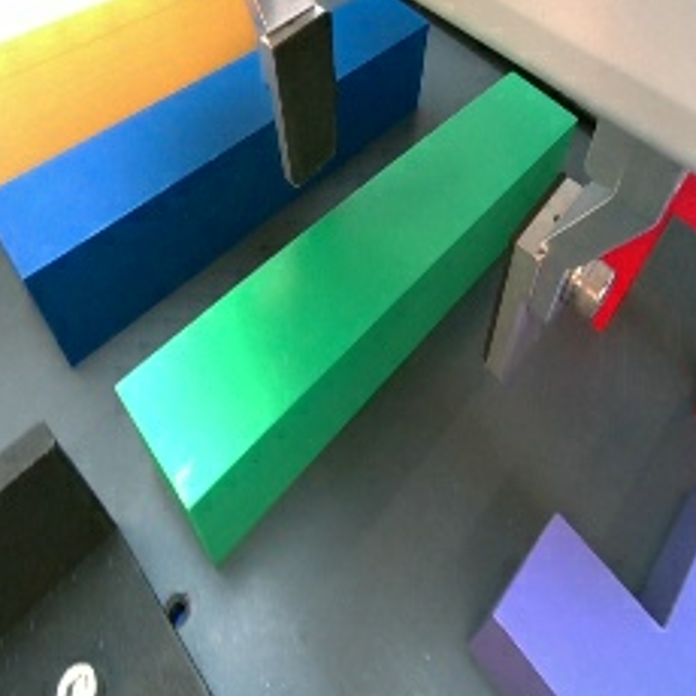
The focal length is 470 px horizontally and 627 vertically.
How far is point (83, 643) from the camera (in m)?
0.128
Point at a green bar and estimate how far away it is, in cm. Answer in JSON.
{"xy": [240, 403], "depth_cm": 13.2}
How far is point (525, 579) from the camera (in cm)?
12.3
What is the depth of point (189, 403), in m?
0.130
